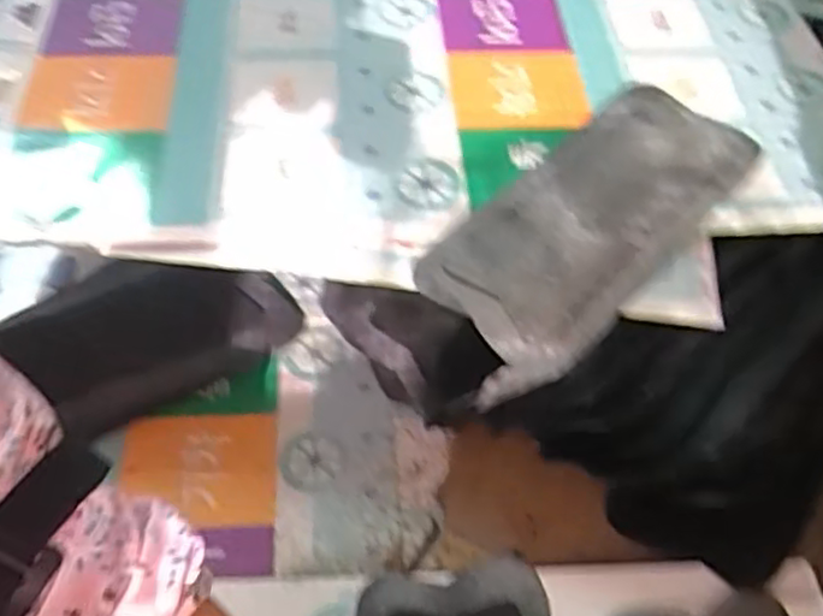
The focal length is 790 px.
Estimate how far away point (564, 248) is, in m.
0.449
